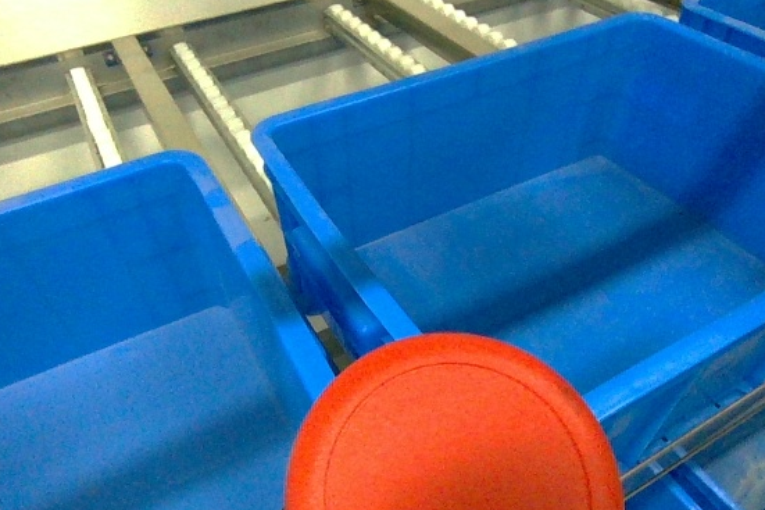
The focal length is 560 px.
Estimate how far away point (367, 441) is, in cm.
6.3
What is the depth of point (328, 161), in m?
0.471
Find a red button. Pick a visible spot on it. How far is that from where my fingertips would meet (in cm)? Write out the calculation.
Where the fingertips would meet: at (433, 440), depth ~ 10.0 cm
Red button: at (454, 491), depth ~ 6.2 cm
Forward = object depth - fingertip depth = 6.2 - 10.0 = -3.8 cm
Right of the fingertips ~ -0.1 cm
Down from the fingertips ~ -0.3 cm
Total distance = sqrt(forward**2 + right**2 + down**2) = sqrt((-3.8)**2 + (-0.1)**2 + (-0.3)**2) = 3.8 cm
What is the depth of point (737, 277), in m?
0.530
